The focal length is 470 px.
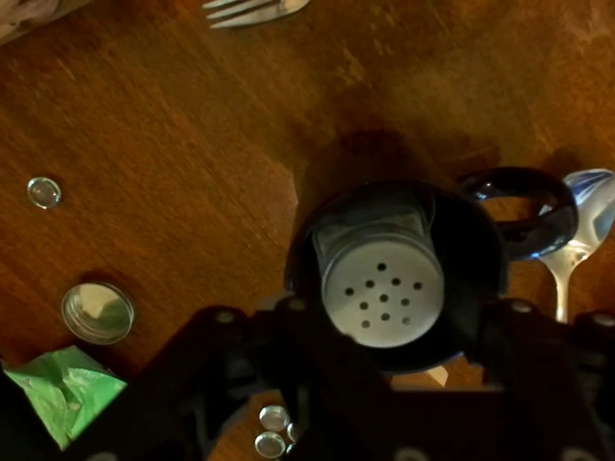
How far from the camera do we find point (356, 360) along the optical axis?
0.10 metres

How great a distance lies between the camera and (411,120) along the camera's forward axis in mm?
244

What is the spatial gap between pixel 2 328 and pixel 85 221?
0.10 meters

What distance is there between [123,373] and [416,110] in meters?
0.25

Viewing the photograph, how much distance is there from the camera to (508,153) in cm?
24.9

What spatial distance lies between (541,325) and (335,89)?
0.527 ft

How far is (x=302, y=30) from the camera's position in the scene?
9.07 inches

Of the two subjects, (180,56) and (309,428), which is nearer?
(309,428)

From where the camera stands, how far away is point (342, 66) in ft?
0.77

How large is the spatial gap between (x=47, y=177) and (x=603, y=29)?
296 mm

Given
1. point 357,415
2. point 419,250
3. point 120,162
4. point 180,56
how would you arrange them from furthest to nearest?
1. point 120,162
2. point 180,56
3. point 419,250
4. point 357,415

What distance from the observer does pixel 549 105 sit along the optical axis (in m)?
0.24

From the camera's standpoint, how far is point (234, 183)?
260 millimetres

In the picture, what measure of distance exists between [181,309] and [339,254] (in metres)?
0.17

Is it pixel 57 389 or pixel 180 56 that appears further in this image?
pixel 57 389

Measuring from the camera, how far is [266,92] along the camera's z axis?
0.793ft

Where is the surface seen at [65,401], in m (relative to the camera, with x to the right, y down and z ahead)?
(-0.151, 0.106, 0.287)

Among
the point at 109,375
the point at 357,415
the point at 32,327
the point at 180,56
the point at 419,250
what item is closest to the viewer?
the point at 357,415

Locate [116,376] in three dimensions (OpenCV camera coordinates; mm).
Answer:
(-118, 90, 285)

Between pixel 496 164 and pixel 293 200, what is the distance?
0.11 metres

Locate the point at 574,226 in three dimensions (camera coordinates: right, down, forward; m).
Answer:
(0.103, -0.002, 0.185)

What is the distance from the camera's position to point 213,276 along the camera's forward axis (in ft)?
0.93

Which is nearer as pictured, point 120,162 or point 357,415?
point 357,415
